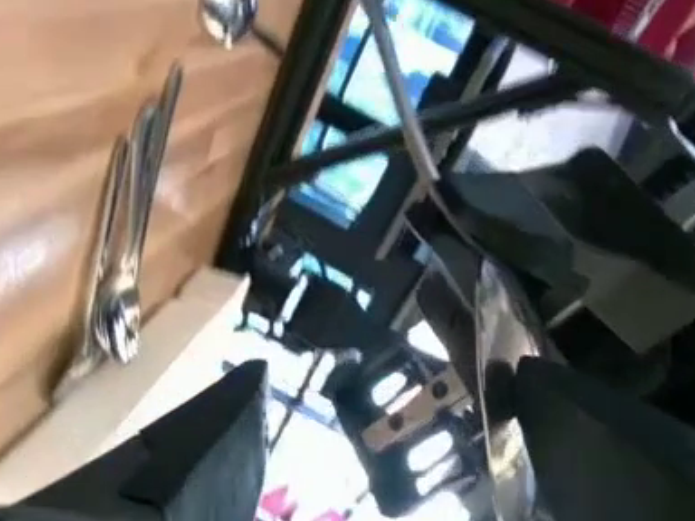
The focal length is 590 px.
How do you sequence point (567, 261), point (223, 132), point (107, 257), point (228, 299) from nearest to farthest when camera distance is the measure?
1. point (567, 261)
2. point (107, 257)
3. point (223, 132)
4. point (228, 299)

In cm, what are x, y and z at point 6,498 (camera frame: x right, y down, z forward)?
(-20.8, 14.5, 34.8)

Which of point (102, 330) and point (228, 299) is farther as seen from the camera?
point (228, 299)

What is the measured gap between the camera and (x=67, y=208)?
0.303 meters

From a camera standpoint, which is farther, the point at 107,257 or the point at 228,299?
the point at 228,299

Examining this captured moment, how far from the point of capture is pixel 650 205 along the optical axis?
16.3 cm

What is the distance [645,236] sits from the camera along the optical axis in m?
0.160

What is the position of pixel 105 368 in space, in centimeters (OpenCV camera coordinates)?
(-18.3, 8.2, 44.1)

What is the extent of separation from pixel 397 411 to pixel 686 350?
94 millimetres

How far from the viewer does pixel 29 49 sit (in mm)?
224

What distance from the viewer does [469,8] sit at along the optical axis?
446 millimetres

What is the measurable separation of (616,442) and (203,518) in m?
0.052

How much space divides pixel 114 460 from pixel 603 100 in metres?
0.466

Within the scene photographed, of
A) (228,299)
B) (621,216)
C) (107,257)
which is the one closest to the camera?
(621,216)

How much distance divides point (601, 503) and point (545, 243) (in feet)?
0.219

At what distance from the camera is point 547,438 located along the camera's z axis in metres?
0.093

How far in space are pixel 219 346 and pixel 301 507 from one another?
350.5 cm

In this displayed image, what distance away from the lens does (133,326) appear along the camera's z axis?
430mm

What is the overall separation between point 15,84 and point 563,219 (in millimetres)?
206

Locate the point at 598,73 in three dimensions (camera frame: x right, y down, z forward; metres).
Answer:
(0.187, -0.139, 0.441)

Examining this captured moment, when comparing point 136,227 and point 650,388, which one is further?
point 136,227

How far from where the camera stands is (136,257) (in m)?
0.410

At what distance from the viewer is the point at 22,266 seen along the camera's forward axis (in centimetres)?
29.0
